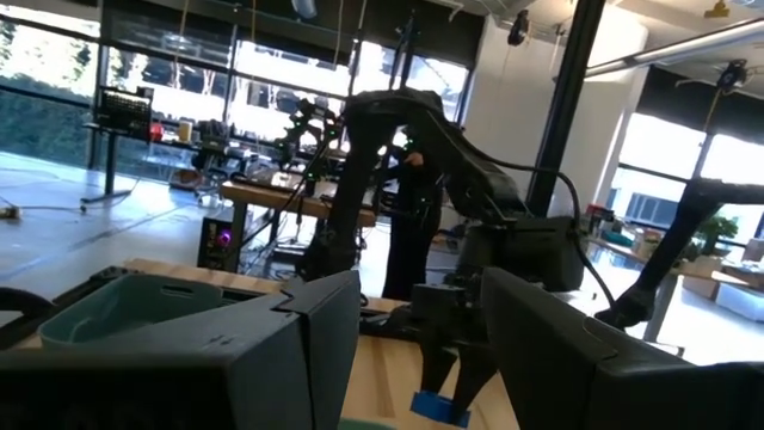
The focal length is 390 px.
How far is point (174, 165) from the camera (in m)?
4.104
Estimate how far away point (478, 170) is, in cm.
43.9
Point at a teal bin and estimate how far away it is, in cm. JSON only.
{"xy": [141, 300], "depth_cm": 57.9}
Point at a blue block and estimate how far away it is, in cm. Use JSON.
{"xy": [431, 405], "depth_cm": 40.3}
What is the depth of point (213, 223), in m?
2.476
